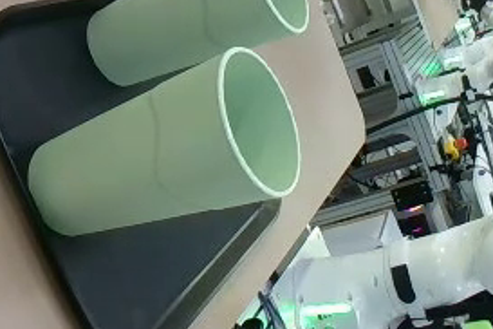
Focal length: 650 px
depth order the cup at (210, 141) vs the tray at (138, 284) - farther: tray
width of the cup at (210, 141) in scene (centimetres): 6.9
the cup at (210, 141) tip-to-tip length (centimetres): 16.8
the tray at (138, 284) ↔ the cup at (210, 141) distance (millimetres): 178
